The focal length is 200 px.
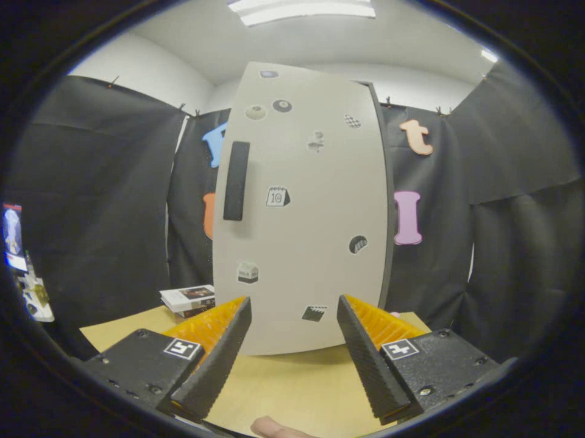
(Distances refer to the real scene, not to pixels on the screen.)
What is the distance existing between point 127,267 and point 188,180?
71.0 cm

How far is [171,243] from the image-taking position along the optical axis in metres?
1.048

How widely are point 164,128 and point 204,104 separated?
3.093 feet

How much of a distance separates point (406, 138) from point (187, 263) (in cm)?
154.2

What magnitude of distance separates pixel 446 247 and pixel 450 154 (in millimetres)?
631

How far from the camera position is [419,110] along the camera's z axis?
87.3cm

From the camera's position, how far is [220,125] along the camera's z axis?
1.057 metres

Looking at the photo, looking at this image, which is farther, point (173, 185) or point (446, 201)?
point (173, 185)

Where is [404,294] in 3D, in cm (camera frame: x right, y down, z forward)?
(62.7, 48.1, 88.1)

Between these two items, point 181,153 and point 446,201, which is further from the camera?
point 181,153

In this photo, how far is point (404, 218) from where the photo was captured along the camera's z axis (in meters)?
0.903

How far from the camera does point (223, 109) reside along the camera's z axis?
1.072 metres

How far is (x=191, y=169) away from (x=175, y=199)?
237mm

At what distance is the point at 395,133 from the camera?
92.2 centimetres

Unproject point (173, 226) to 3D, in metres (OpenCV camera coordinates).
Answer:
(-0.719, 0.051, 1.036)

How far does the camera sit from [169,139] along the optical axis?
0.995 metres

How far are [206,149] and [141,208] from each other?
0.573m

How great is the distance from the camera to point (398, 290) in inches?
35.20

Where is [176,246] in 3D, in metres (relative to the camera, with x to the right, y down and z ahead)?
(-0.711, 0.193, 1.042)

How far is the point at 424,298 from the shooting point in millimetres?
834
